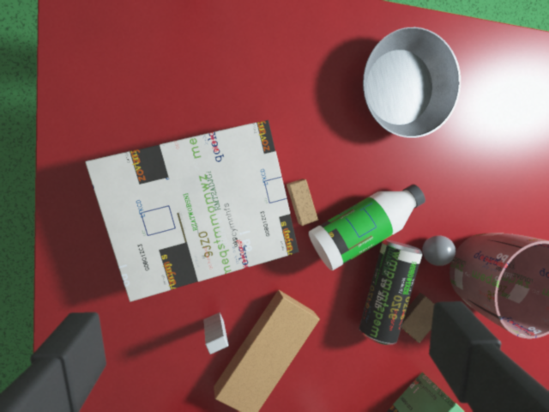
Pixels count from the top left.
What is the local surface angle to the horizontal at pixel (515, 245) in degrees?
90
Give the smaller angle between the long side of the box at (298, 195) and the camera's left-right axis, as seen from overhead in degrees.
72
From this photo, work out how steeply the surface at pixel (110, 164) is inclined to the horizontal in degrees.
0
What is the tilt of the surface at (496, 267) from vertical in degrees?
0
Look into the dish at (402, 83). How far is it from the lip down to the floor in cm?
3.2
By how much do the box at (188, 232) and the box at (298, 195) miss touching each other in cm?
1.5
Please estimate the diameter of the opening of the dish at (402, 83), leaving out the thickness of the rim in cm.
13.2
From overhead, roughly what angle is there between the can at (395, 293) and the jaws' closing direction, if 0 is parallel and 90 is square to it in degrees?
74
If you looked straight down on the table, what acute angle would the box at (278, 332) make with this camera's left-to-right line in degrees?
55
